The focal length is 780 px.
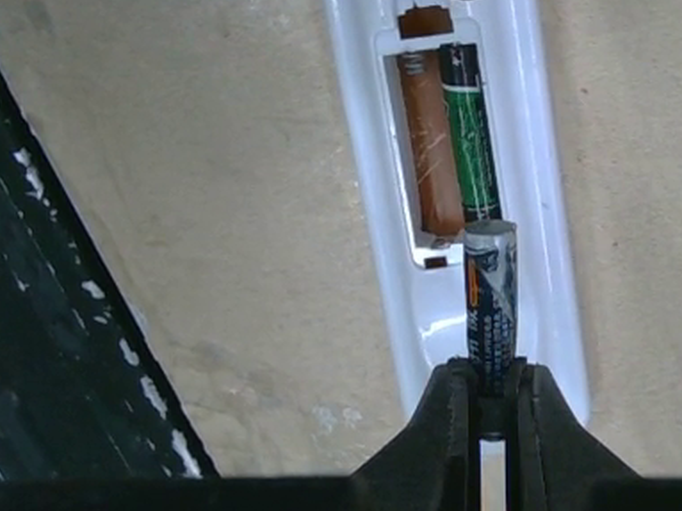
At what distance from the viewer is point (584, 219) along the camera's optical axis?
0.19 metres

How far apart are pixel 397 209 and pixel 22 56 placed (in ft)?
0.37

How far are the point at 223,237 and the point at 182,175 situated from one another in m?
0.02

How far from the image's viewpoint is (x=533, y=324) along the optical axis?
18.4 cm

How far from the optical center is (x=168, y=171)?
8.76 inches

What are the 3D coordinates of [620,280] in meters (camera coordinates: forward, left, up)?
(0.193, -0.073, -0.007)

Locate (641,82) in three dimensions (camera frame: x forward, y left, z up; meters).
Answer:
(0.177, -0.073, 0.042)

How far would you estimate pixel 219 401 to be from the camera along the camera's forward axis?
9.45 inches

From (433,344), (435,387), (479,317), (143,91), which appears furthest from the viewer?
(143,91)

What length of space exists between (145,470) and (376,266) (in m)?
0.10

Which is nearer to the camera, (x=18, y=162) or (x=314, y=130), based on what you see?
(x=314, y=130)

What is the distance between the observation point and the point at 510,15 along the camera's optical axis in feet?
0.54

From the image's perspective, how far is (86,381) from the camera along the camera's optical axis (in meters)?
0.25

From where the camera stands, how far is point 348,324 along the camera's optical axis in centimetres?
22.0

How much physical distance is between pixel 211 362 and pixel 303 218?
0.175 feet

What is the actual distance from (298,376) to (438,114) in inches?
3.62

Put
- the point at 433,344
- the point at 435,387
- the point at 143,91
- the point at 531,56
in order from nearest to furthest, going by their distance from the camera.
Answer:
the point at 435,387, the point at 531,56, the point at 433,344, the point at 143,91

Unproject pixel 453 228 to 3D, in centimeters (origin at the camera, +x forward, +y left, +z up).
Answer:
(18.3, -2.7, 0.6)

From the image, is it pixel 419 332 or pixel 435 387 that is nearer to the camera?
pixel 435 387

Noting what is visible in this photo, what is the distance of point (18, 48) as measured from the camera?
224 mm

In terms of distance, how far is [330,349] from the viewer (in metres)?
0.22
